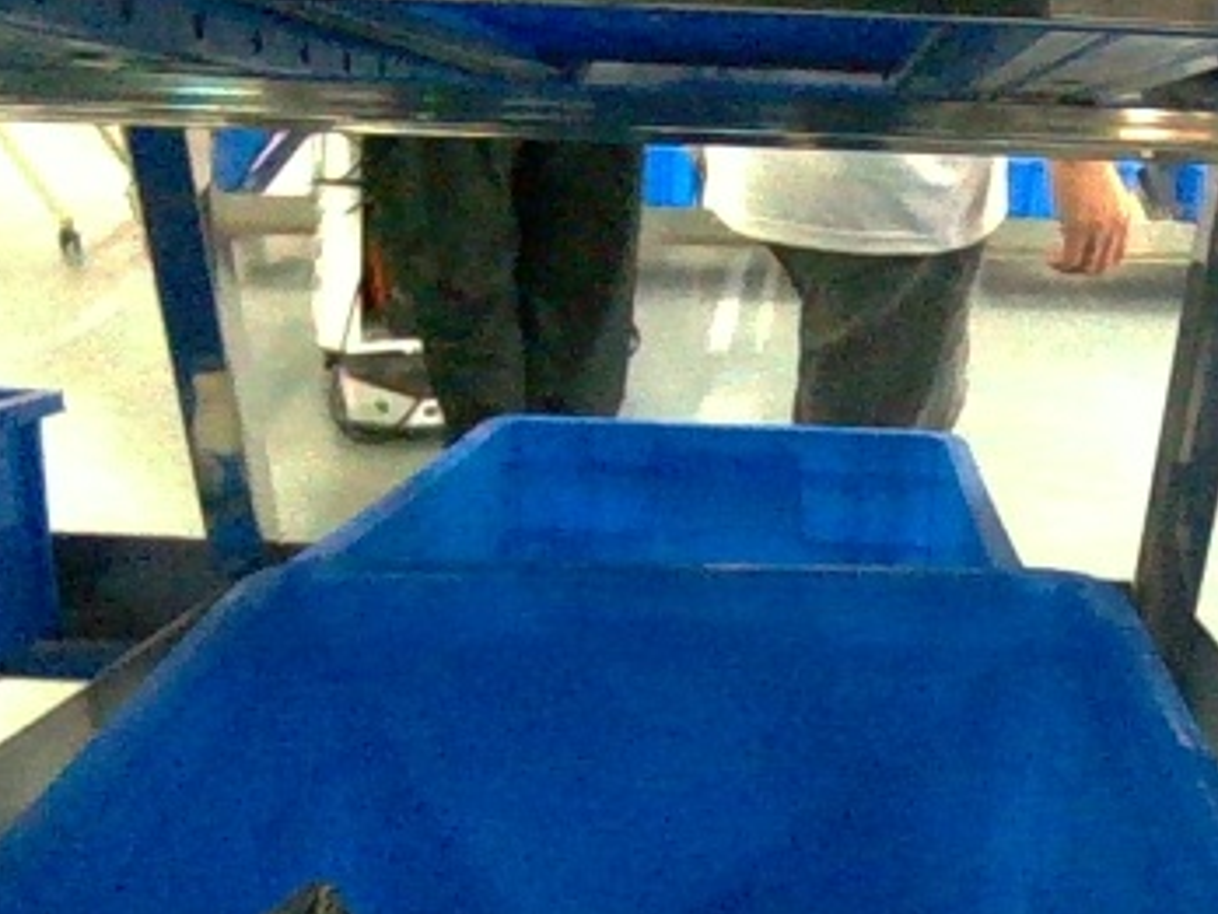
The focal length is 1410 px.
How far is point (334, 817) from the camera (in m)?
0.553
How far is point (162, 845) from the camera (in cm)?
42.2
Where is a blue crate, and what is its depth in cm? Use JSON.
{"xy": [614, 492], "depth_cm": 100.6}
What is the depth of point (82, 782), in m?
0.396
